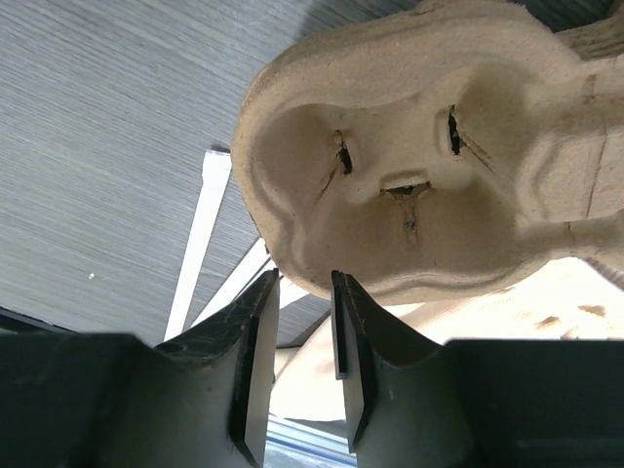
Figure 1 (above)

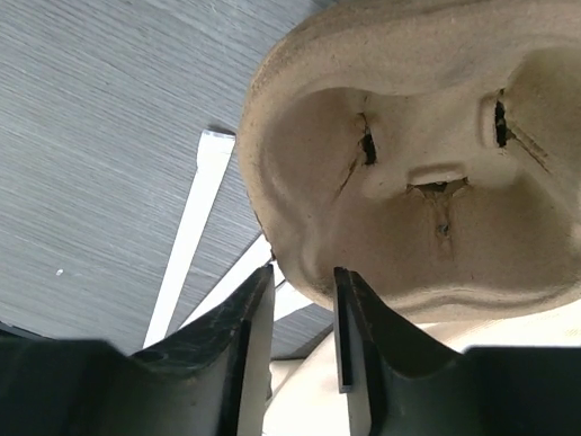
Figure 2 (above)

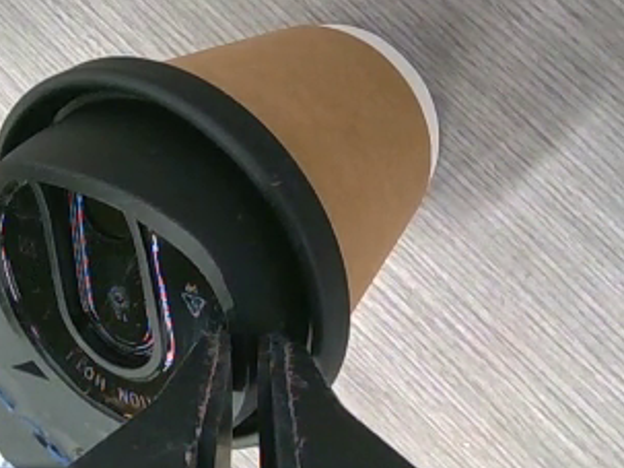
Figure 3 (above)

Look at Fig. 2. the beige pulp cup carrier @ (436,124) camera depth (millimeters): 140
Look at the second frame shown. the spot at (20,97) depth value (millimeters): 194
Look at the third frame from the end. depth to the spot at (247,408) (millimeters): 81
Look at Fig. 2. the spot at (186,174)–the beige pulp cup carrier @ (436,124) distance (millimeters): 118
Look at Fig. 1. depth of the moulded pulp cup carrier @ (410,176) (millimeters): 161
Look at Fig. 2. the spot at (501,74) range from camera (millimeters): 124
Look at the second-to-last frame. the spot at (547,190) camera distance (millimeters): 129
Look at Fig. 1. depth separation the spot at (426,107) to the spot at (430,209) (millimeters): 21
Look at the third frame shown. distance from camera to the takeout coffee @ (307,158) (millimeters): 149
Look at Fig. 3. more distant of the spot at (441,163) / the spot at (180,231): spot at (441,163)
